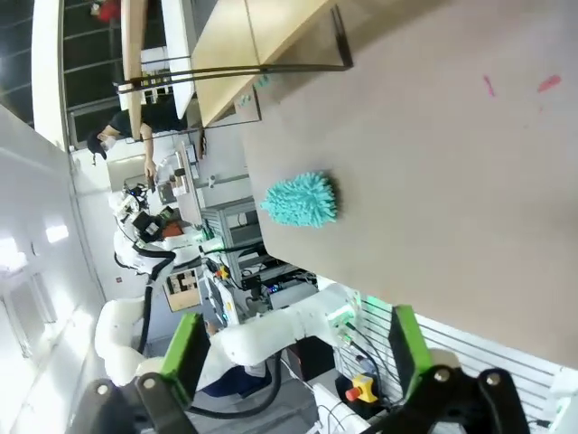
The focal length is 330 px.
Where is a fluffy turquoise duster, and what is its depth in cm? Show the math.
Location: (302, 201)
Opposite edges: (290, 180), (306, 225)
Size in the image = sqrt((306 - 290)^2 + (225 - 180)^2) = 48 px
True size ≈ 10.4 cm
Distance = focal length * true size / size in the image = 330 * 10.4 / 48 = 71.5 cm
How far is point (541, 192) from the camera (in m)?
0.269
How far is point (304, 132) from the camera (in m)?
0.671
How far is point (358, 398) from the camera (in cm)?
90.8
